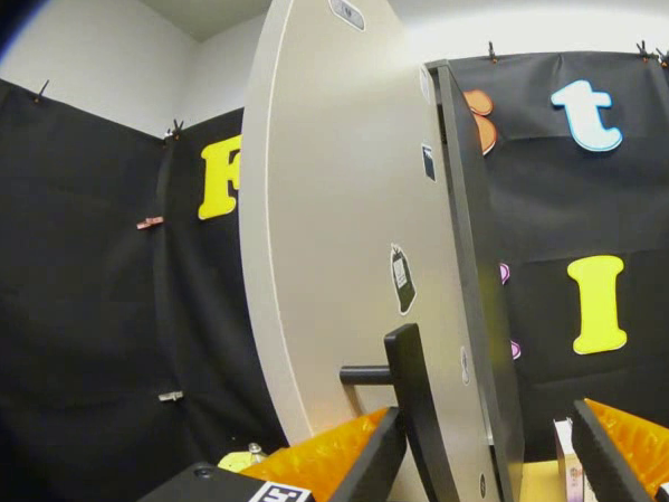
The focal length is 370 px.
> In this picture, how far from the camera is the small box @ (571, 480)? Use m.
0.387
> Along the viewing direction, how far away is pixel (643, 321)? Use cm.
66.6
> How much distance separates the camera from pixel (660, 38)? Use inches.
25.3
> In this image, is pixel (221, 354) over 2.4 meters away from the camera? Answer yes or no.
no
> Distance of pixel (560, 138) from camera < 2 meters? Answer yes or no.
yes
